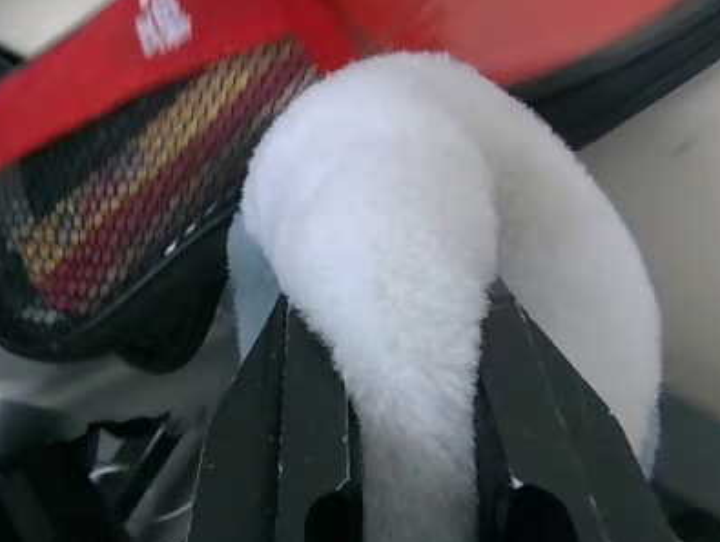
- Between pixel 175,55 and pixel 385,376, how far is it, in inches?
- 5.8 inches
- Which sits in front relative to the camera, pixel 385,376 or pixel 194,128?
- pixel 385,376
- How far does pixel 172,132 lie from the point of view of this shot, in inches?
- 7.2 inches
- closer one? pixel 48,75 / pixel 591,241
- pixel 591,241
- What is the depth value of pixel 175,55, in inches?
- 7.3 inches
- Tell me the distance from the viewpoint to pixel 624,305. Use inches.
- 4.0 inches
